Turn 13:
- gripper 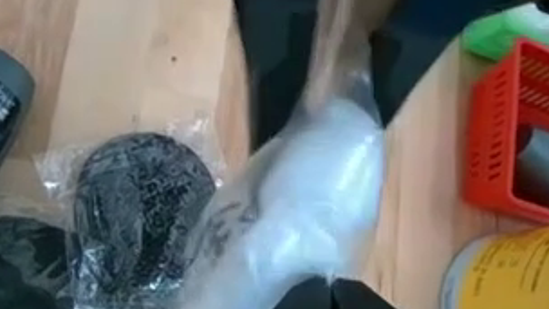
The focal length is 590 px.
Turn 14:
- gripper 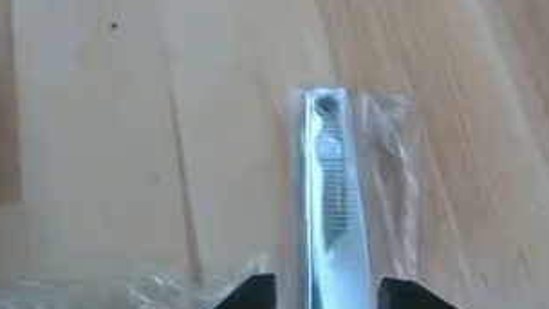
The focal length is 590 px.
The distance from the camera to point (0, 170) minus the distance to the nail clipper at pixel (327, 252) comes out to 0.9 inches.
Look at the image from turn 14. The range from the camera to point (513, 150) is 5.7 inches.
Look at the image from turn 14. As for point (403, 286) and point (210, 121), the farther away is point (210, 121).
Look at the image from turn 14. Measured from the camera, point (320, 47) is 6.4 inches away.
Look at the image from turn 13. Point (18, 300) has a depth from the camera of 10.8 inches.
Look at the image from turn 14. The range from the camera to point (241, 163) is 5.9 inches.
